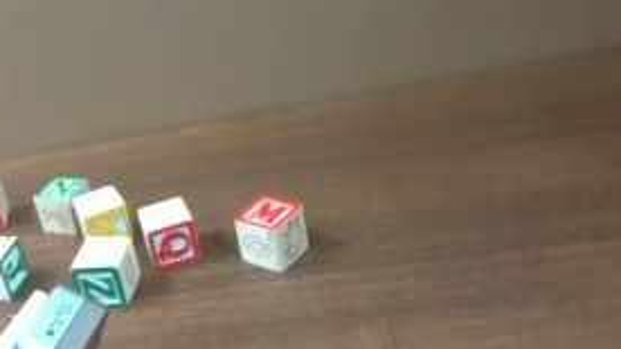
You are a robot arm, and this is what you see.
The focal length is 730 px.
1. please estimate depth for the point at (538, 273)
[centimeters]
41.0
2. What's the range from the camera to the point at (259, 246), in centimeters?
43.3
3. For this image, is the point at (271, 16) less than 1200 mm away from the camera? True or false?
true
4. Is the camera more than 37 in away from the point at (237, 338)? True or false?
false
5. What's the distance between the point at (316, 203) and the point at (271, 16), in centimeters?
18.6
